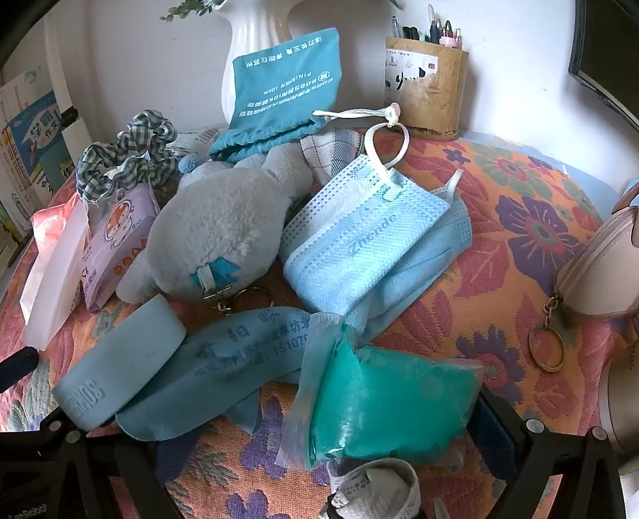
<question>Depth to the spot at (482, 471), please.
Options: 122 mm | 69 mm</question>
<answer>69 mm</answer>
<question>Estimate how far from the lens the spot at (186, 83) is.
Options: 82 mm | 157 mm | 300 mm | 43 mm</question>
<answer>300 mm</answer>
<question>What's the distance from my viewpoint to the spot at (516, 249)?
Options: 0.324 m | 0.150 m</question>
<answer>0.150 m</answer>
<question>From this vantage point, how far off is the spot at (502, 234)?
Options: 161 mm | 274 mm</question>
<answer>161 mm</answer>
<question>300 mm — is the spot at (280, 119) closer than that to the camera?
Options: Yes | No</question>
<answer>Yes</answer>
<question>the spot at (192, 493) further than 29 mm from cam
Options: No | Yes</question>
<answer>Yes</answer>
